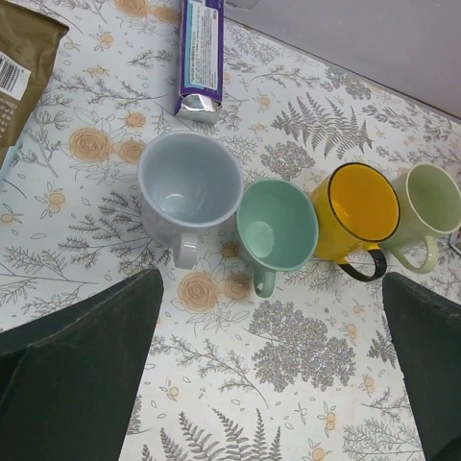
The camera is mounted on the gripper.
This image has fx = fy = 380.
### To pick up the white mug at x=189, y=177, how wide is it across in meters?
Maybe 0.078 m.

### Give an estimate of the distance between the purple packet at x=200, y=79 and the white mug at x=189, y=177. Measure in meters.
Straight line: 0.124 m.

